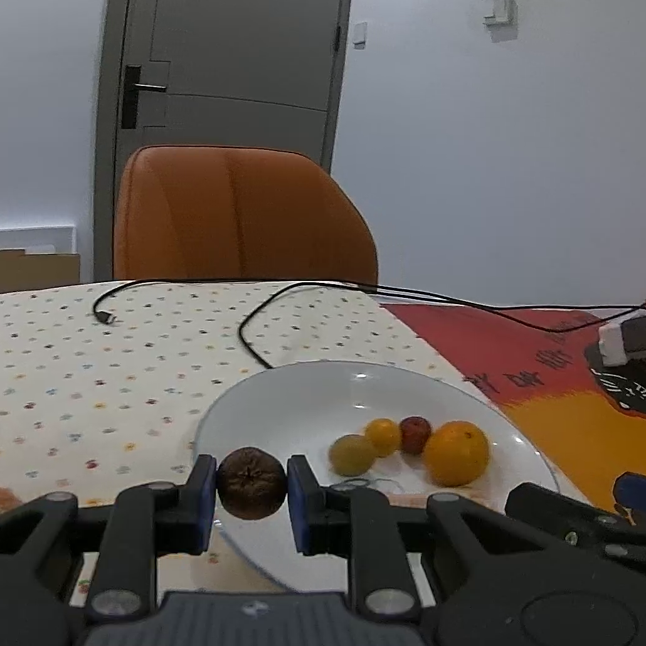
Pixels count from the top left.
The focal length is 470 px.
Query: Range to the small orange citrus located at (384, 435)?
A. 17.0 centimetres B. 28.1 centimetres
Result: B
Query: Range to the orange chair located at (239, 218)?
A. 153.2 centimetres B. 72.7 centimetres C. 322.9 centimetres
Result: B
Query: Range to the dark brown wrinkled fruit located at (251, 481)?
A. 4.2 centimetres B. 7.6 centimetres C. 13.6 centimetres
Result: C
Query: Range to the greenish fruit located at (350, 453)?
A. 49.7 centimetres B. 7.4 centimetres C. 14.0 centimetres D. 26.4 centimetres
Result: D
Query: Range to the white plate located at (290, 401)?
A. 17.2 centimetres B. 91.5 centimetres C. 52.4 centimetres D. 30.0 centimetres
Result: D
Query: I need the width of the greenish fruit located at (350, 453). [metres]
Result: 0.028 metres.
